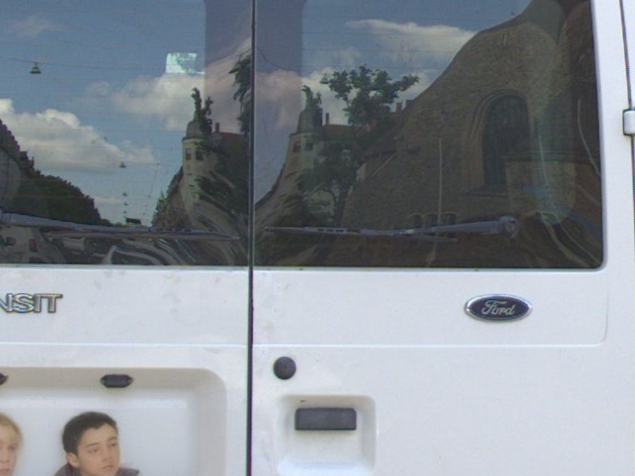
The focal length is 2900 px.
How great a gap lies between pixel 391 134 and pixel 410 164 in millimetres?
110

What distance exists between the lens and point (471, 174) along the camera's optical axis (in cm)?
856

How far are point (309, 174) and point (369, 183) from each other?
0.23 metres

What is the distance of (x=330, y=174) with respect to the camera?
28.0ft

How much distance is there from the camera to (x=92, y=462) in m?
5.93

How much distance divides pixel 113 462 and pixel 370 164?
8.74 feet

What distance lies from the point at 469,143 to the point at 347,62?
1.40 feet

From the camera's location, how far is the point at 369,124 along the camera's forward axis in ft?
27.8

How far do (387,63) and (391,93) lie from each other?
9cm

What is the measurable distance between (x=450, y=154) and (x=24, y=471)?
9.14 ft

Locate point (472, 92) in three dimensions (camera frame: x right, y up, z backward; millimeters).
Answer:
(450, 420, -8434)

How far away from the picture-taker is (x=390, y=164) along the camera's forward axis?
8.47 metres

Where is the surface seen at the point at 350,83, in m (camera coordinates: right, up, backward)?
(0.10, 0.45, -8.40)

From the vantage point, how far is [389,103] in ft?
27.7

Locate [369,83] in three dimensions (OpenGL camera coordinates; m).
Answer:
(0.15, 0.45, -8.48)

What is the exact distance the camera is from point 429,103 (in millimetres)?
8517

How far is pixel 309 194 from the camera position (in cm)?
849

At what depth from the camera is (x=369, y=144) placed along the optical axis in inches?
333
